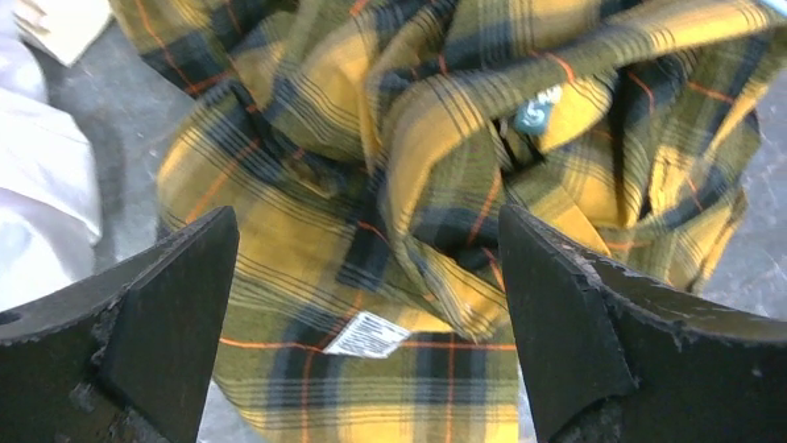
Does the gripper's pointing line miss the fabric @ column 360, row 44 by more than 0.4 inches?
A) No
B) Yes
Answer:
B)
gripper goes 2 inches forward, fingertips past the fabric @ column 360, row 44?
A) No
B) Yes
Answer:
A)
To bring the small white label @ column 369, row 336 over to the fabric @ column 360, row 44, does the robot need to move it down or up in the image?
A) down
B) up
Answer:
B)
